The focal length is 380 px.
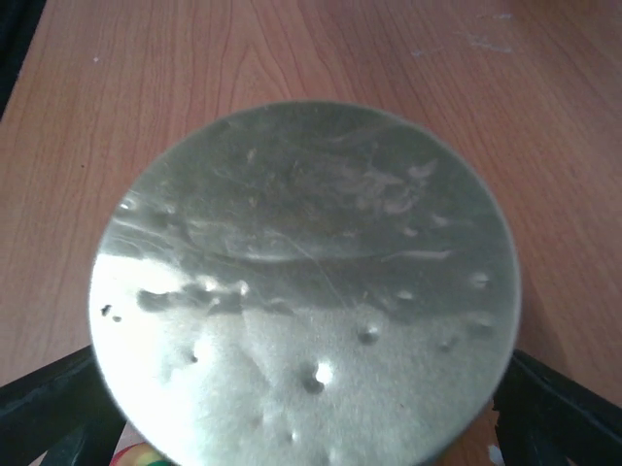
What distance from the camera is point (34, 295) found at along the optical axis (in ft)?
0.456

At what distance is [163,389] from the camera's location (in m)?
0.062

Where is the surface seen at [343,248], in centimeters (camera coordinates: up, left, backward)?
(-0.3, -0.6, -7.4)

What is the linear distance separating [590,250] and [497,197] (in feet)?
0.126

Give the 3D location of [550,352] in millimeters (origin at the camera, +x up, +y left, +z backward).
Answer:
(-40, -79, -124)

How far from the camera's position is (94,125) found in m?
0.183

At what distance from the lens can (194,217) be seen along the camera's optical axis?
7.7cm

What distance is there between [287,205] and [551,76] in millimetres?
186

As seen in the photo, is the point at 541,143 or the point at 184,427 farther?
the point at 541,143

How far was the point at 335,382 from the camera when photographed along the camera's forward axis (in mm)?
62

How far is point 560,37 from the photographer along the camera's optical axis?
20.8cm

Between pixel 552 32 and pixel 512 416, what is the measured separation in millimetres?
218

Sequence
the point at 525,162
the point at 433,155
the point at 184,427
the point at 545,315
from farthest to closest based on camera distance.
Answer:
the point at 525,162 > the point at 545,315 > the point at 433,155 > the point at 184,427

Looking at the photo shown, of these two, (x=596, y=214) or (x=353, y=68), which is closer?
(x=596, y=214)

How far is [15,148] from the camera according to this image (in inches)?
6.94

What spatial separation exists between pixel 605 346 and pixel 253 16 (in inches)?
9.28

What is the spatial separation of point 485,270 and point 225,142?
61mm

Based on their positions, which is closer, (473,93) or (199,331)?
(199,331)

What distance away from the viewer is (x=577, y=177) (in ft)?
0.525

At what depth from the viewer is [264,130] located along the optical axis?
3.45 inches

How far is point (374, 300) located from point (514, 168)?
0.128 meters

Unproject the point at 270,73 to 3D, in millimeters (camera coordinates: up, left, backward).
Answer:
(84, 21, -199)

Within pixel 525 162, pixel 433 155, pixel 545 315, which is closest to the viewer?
pixel 433 155
